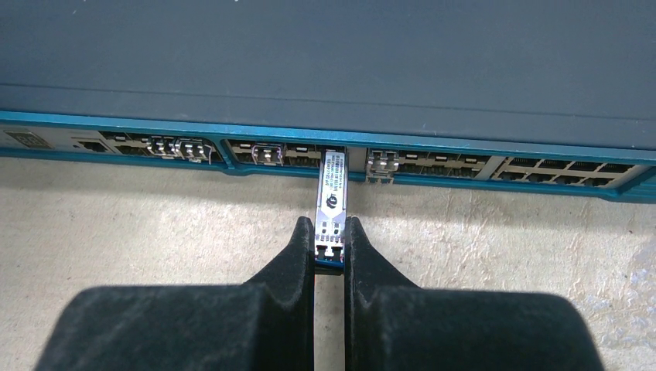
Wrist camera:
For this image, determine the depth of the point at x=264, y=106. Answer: 0.157 metres
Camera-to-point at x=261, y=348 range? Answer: 0.044 metres
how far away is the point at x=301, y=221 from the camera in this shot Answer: 0.135 metres
